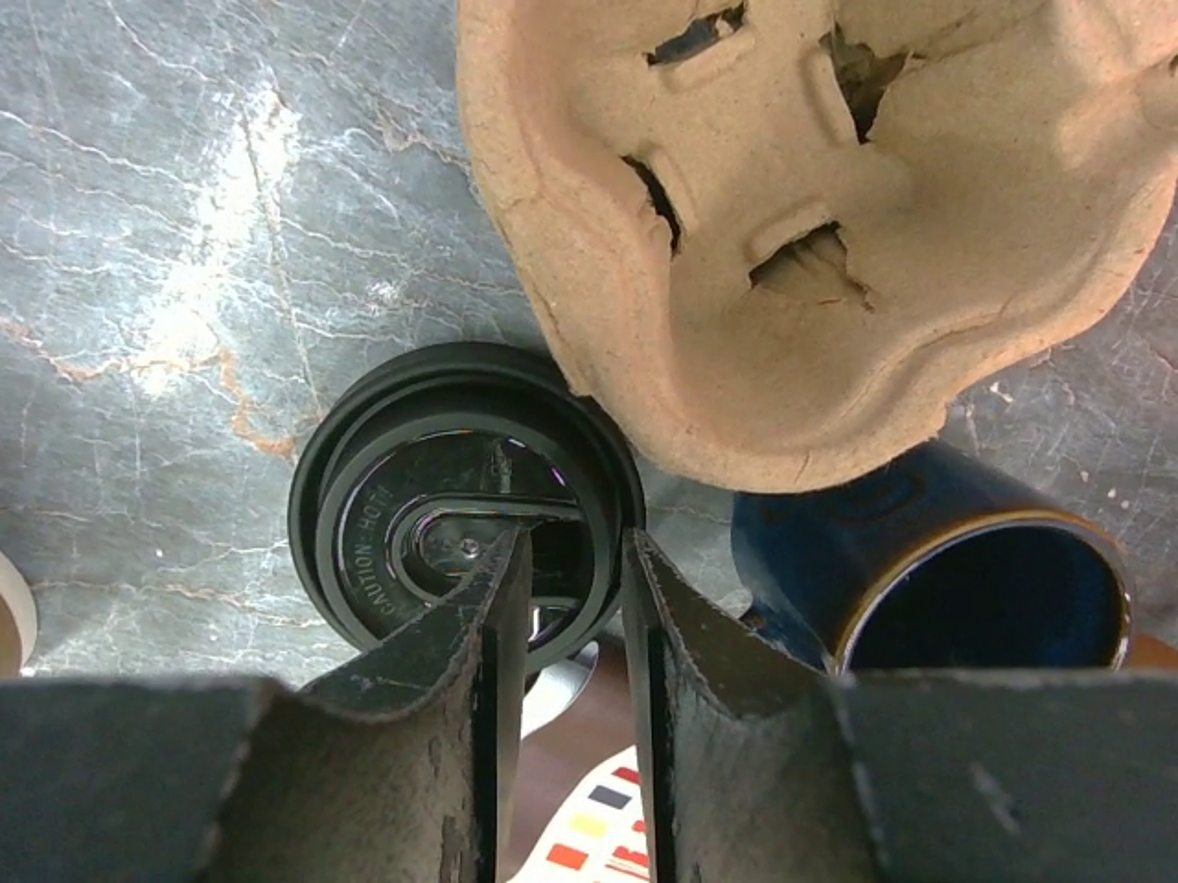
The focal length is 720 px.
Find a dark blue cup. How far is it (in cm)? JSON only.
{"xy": [921, 609], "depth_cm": 17.8}
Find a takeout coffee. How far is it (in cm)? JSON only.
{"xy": [396, 506], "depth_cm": 16.6}
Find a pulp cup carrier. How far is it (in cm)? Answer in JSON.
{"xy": [831, 223], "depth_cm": 15.3}
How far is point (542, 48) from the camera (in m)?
0.106
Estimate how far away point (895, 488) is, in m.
0.144
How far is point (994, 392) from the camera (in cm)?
20.9
